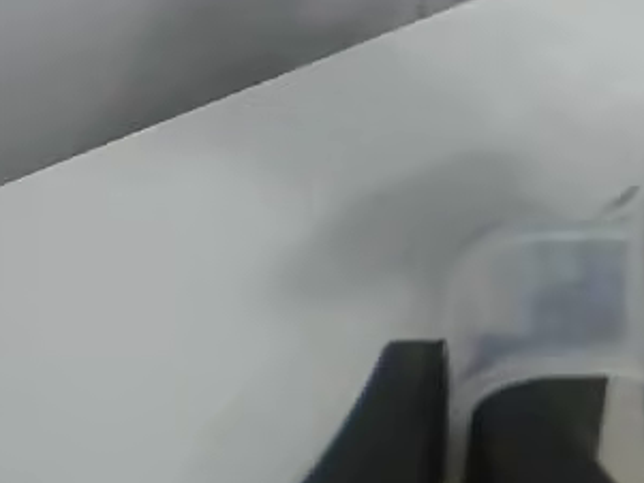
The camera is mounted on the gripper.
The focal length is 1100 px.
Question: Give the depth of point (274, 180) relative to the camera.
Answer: 0.44 meters or so.

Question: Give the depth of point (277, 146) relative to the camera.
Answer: Depth: 0.46 meters.

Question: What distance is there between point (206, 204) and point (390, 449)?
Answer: Roughly 0.35 meters.

